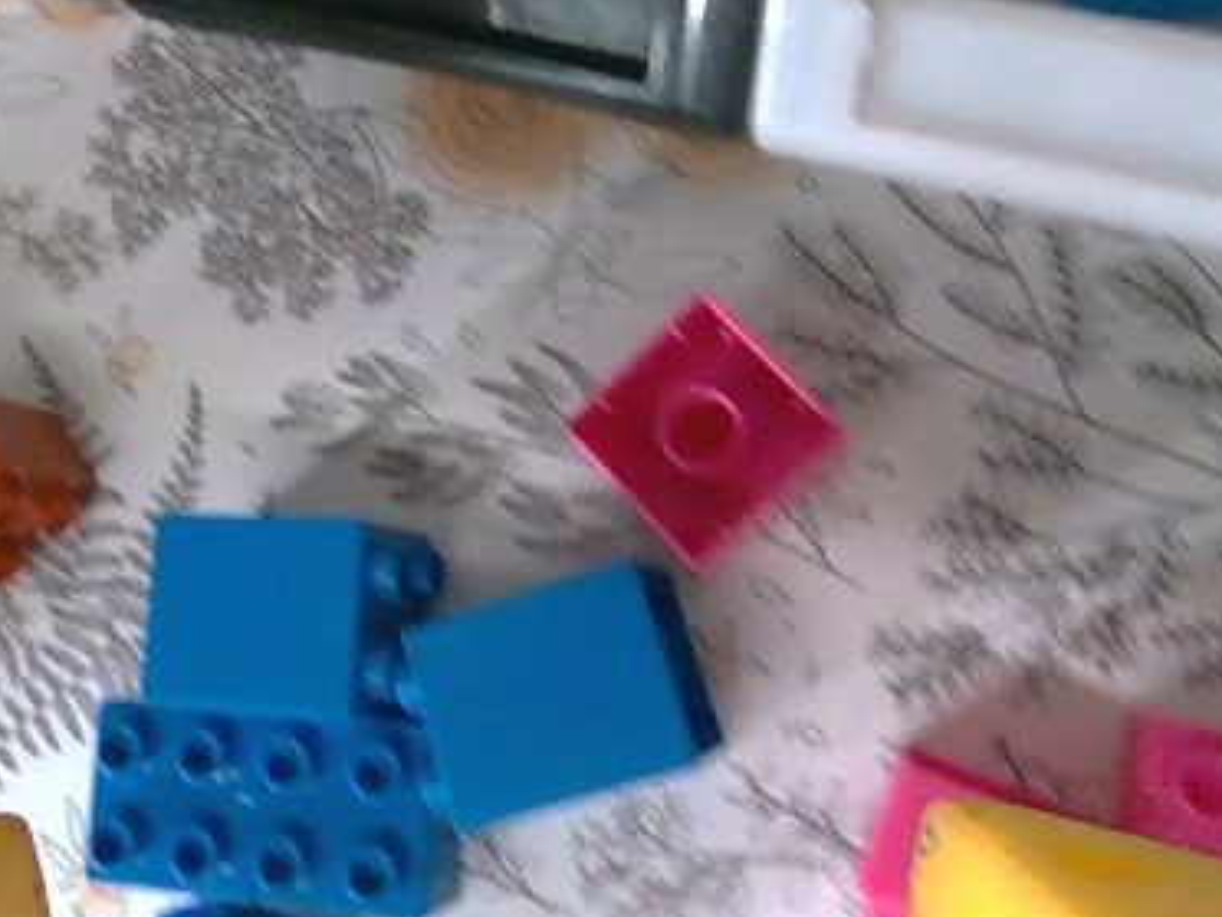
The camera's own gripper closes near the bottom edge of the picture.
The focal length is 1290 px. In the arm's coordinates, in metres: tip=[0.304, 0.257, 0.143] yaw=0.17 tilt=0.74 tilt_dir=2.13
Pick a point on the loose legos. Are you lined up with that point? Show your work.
Loose legos: pixel (389, 718)
Spot straight below the gripper: (729, 774)
Gap right in the image ≈ -0.051 m
Gap up in the image ≈ 0.010 m
Image right, in the arm's axes = (cos(yaw), sin(yaw)) = (cos(0.17), sin(0.17)) = (0.986, 0.169)
Image up, in the arm's axes = (-sin(yaw), cos(yaw)) = (-0.169, 0.986)
Move = gap right · image right + gap up · image up = -0.051 · (0.986, 0.169) + 0.010 · (-0.169, 0.986) = (-0.052, 0.001) m
Goal = tip + move = (0.304, 0.257) + (-0.052, 0.001) = (0.252, 0.258) m
Length of the move = √((-0.052)² + 0.001²) = 0.052 m
Lined up (within 0.02 m)? 0.052 ≥ 0.02, so no
